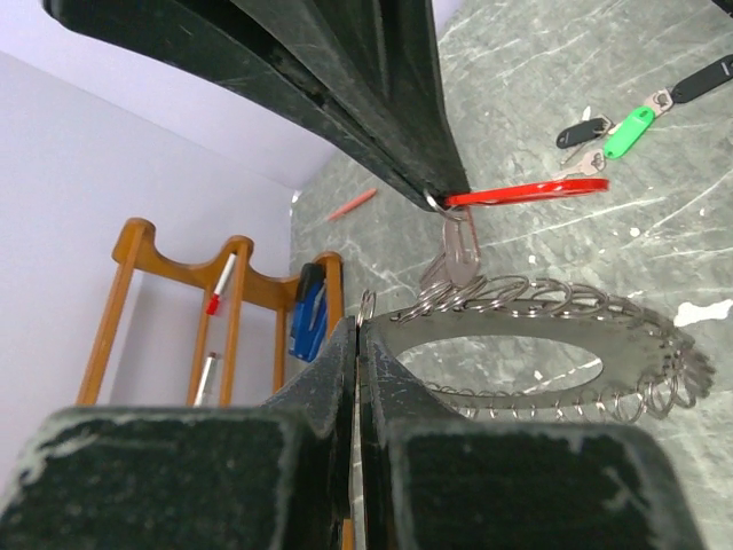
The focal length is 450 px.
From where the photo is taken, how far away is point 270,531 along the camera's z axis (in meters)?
0.031

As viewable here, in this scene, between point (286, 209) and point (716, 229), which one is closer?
point (716, 229)

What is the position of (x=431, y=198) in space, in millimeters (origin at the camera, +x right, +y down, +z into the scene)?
(19, -24, 135)

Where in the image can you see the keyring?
(641, 344)

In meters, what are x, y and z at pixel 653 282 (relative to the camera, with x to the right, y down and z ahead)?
(0.217, 0.003, 0.337)

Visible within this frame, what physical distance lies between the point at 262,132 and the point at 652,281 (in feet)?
2.567

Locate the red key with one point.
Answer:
(527,193)

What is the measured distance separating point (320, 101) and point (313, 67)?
10mm

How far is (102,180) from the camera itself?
2.466 feet

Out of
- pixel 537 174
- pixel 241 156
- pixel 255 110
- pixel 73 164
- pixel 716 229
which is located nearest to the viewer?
pixel 716 229

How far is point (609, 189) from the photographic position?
1.280ft

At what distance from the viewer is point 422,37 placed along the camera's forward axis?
142 mm

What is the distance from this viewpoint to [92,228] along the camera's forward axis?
27.62 inches

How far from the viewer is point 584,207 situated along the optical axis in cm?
40.5

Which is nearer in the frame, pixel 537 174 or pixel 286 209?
pixel 537 174

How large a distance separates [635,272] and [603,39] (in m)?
0.258

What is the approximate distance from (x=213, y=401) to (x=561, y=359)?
0.443 m

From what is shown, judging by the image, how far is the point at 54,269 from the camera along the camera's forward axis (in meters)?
0.633

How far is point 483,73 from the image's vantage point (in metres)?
0.592
